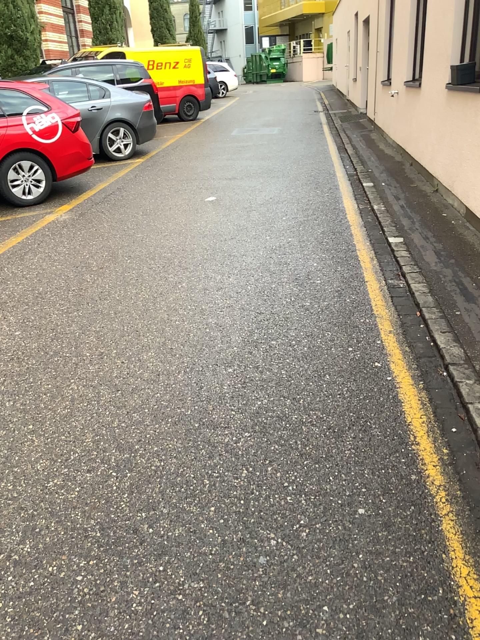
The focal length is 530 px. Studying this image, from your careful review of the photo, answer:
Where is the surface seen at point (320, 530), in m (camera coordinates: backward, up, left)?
(-1.86, -0.76, -0.28)

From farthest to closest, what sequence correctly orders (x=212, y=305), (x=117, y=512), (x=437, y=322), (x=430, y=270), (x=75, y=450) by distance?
(x=430, y=270)
(x=212, y=305)
(x=437, y=322)
(x=75, y=450)
(x=117, y=512)

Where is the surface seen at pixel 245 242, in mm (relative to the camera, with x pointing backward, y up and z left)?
(-4801, 637, -55)

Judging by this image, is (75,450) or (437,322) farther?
(437,322)

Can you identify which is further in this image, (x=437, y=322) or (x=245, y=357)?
(x=437, y=322)

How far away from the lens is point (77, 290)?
12.9 ft

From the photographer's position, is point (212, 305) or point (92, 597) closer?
point (92, 597)

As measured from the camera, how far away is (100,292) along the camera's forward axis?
12.7ft

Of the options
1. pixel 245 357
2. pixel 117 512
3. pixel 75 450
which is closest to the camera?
pixel 117 512

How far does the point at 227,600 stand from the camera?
164 cm

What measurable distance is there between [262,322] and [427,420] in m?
1.26

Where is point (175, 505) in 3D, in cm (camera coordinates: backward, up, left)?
(-199, -72, 24)

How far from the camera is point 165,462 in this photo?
2211 millimetres

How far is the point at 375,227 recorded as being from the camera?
496 cm

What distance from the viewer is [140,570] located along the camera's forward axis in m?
1.74

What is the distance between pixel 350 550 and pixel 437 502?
0.41 meters

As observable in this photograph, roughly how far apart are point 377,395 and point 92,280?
96.1 inches

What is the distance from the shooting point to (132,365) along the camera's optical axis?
2.93 metres

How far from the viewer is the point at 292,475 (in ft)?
6.96

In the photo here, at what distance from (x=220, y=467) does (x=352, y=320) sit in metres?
1.53

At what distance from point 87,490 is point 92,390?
2.38 ft

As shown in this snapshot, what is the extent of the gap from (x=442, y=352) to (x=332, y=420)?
90cm

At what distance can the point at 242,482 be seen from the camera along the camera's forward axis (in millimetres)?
2094
